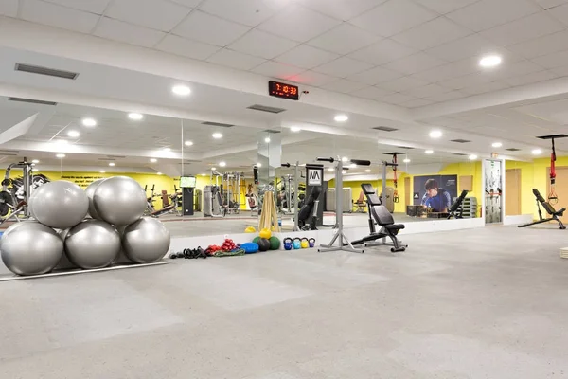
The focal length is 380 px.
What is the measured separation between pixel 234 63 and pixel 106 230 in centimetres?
262

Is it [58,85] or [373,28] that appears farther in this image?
[58,85]

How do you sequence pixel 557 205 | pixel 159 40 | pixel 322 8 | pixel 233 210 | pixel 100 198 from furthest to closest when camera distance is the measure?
pixel 557 205 > pixel 233 210 > pixel 100 198 > pixel 159 40 > pixel 322 8

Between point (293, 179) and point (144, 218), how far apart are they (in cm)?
327

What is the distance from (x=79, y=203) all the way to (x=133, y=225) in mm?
739

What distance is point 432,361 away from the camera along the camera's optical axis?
2111mm

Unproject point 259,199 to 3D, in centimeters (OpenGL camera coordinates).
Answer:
(-46, -19, -723)

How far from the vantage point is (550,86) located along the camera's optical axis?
5.46 m

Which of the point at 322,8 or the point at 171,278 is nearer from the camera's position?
the point at 322,8

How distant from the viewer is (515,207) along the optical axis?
47.0ft

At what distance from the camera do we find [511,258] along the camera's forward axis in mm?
5676

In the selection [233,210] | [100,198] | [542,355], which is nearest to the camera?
[542,355]

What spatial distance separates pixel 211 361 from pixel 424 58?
4.16 m

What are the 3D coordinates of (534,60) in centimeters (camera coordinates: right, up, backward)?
(307, 158, -467)

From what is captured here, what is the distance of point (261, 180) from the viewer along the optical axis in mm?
7258

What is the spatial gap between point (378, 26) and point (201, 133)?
166 inches

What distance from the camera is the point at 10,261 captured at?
425cm

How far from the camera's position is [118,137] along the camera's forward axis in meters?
6.79

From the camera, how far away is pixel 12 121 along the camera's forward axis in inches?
232

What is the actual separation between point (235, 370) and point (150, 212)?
174 inches

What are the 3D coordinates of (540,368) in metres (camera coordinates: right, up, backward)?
(1.36, -0.95, -2.02)

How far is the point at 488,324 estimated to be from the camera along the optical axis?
2.73 meters
